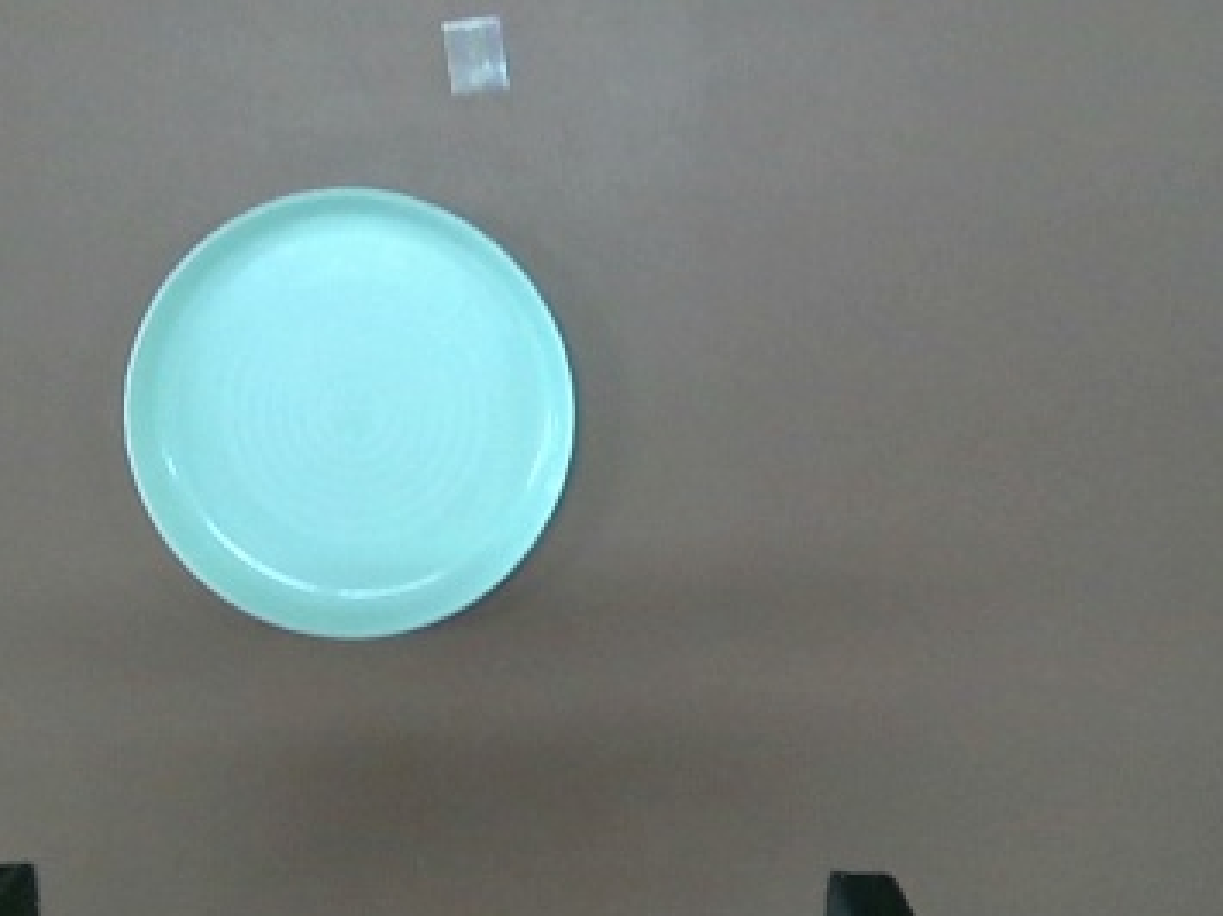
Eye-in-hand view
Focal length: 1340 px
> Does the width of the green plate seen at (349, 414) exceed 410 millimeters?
no
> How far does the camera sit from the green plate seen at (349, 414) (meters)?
0.559 meters
